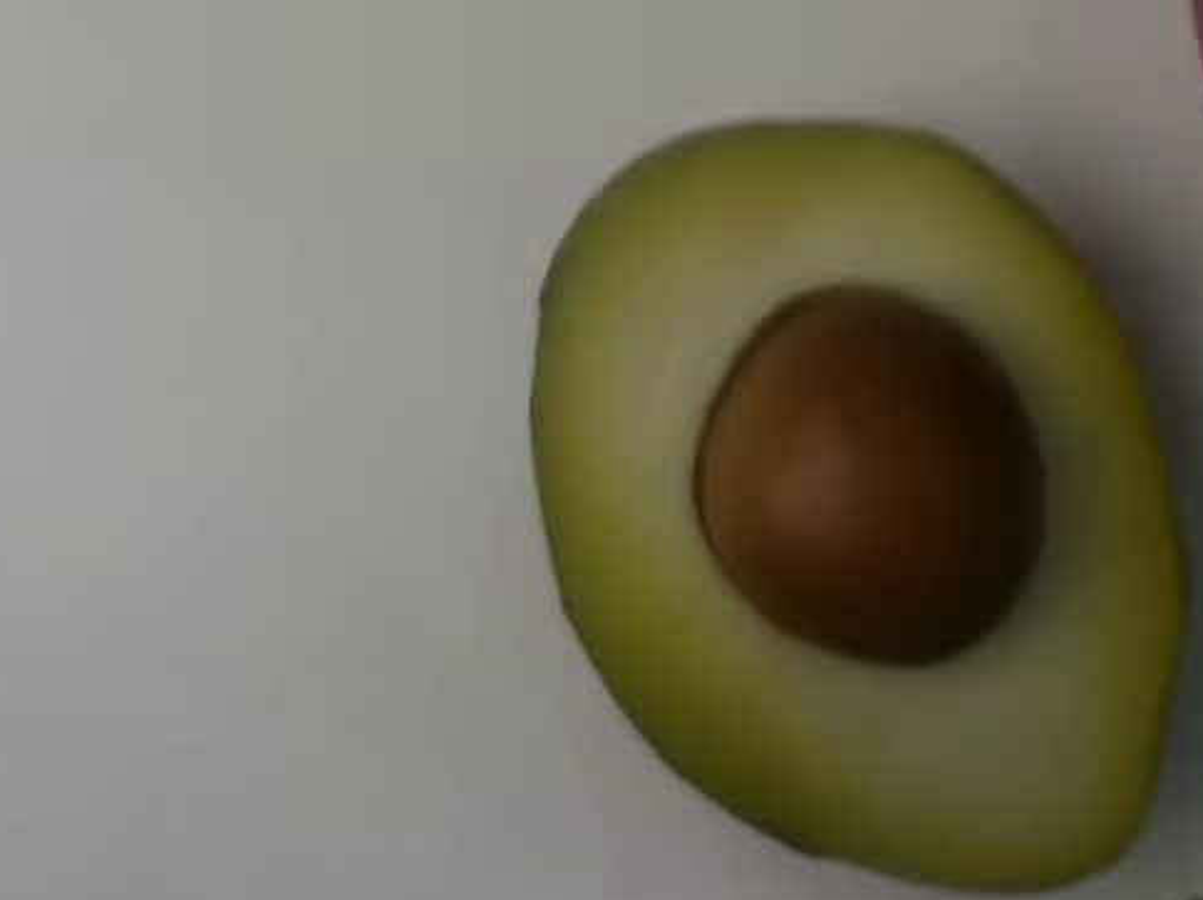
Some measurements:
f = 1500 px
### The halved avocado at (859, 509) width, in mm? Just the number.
70

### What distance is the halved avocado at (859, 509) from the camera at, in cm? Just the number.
15.3

